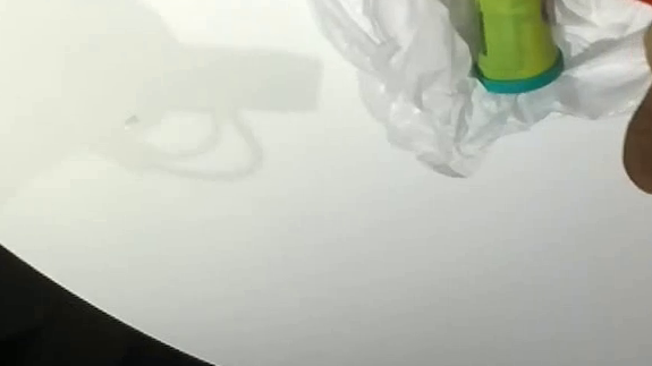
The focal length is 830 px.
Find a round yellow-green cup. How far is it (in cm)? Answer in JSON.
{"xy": [519, 60], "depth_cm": 44.9}
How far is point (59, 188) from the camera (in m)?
0.600
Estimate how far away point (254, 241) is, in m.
0.640
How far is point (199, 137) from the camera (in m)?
0.559
